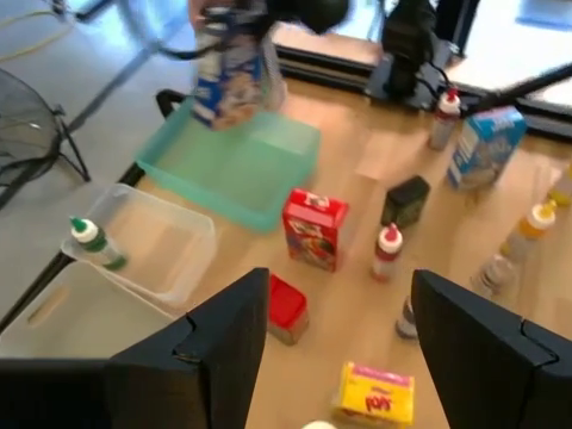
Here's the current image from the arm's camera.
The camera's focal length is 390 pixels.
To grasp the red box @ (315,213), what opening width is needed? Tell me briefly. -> Edge to edge, the red box @ (315,213) spans 0.073 m.
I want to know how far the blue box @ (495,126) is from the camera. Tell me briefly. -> In camera coordinates, the blue box @ (495,126) has a depth of 0.519 m.
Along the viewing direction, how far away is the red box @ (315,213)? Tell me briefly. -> The depth of the red box @ (315,213) is 0.463 m.
